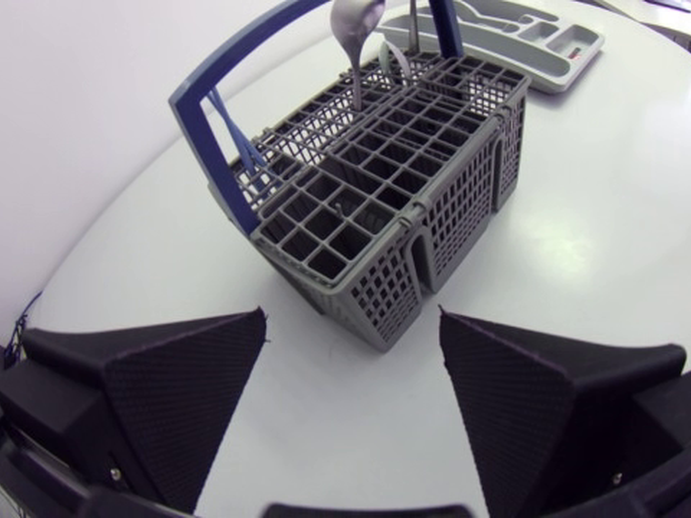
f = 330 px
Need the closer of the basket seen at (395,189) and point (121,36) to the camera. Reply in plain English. The closer one is the basket seen at (395,189).
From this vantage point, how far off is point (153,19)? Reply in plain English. That's 40.8 cm.
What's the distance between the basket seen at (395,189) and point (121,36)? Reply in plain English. Approximately 61.4 cm.
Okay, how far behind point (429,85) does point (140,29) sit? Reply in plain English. Roughly 19.3 cm.
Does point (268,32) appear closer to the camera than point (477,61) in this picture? Yep
